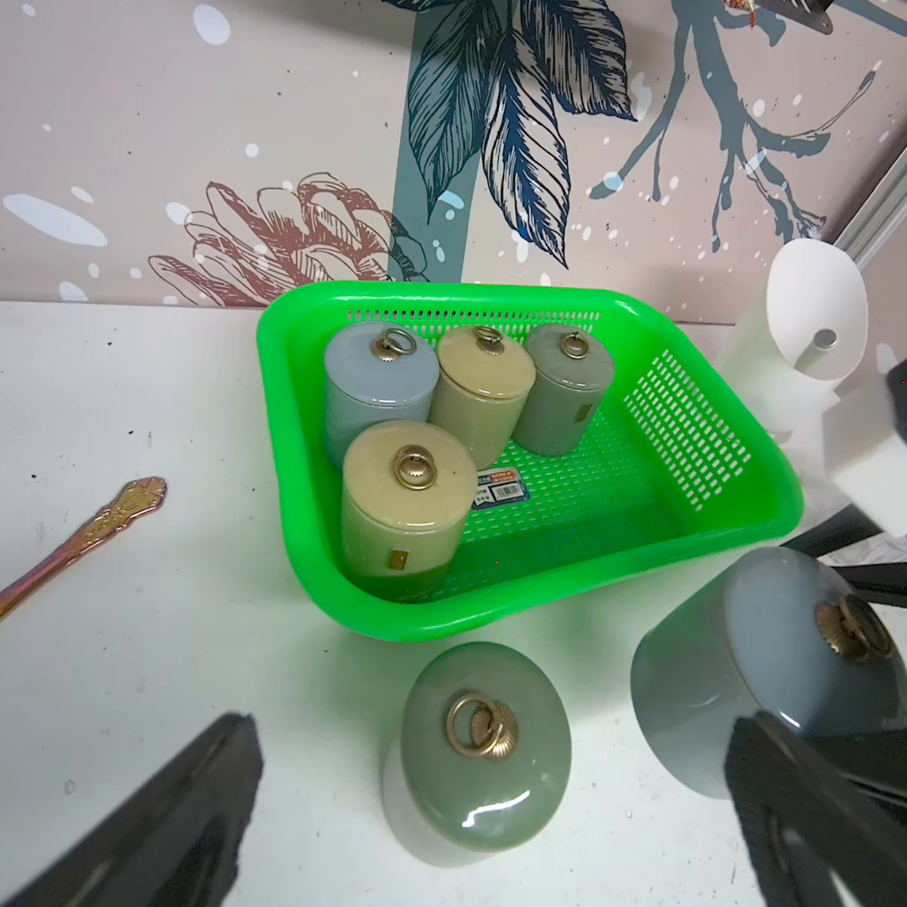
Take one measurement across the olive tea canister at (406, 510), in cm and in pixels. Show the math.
Actual size ≈ 7.1 cm
Edge pixels: (341, 507), (468, 514)
Size in pixels = √((468 - 341)² + (514 - 507)²) = 127 px
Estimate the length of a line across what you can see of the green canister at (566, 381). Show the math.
Actual size ≈ 10.7 cm
Edge pixels: (557, 455), (574, 327)
Size in pixels = √((574 - 557)² + (455 - 327)²) = 129 px
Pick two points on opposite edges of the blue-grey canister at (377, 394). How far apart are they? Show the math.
Actual size ≈ 7.0 cm
Edge pixels: (326, 394), (432, 395)
Size in pixels = √((432 - 326)² + (395 - 394)²) = 106 px
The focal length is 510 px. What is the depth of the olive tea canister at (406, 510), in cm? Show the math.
Depth = focal length × actual size / size in pixels = 510 × 7.1 / 127 = 28.5 cm
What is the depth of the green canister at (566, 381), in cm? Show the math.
Depth = focal length × actual size / size in pixels = 510 × 10.7 / 129 = 42.3 cm
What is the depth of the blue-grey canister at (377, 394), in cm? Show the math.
Depth = focal length × actual size / size in pixels = 510 × 7.0 / 106 = 33.7 cm
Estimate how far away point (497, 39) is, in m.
0.454
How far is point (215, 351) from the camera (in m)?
0.444
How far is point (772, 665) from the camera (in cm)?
18.2
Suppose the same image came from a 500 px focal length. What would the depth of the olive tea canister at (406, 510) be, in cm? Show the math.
Depth = focal length × actual size / size in pixels = 500 × 7.1 / 127 = 28.0 cm
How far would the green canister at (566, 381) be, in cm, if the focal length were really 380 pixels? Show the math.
Depth = focal length × actual size / size in pixels = 380 × 10.7 / 129 = 31.5 cm
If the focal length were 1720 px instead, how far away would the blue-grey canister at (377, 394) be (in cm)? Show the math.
Depth = focal length × actual size / size in pixels = 1720 × 7.0 / 106 = 113.6 cm
